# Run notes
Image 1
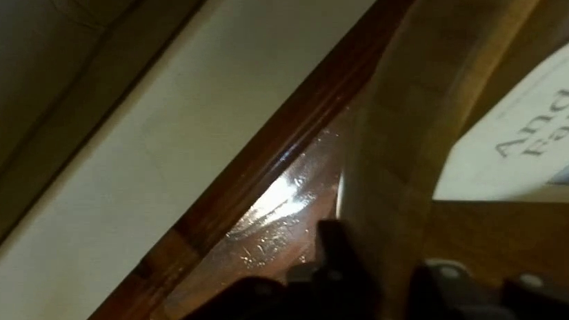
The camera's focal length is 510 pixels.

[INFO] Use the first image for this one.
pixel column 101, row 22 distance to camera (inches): 24
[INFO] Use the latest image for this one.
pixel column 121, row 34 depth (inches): 25
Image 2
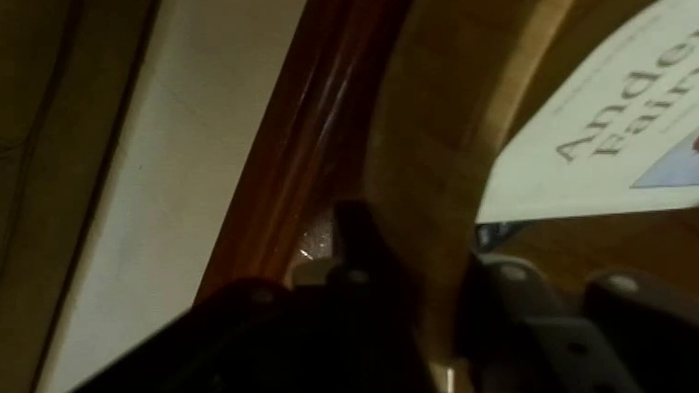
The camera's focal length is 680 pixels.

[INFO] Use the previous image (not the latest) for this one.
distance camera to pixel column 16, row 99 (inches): 24
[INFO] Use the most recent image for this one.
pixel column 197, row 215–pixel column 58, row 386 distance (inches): 12
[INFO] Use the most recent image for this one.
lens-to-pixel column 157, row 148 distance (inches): 22
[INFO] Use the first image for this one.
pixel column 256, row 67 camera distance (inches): 23
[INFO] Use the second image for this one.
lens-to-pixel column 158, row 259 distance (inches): 21
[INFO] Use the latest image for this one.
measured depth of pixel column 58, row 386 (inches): 26
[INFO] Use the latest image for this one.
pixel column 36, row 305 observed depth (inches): 25
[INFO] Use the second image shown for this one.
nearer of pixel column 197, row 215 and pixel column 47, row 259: pixel column 197, row 215
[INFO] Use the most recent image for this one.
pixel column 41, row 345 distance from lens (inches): 26
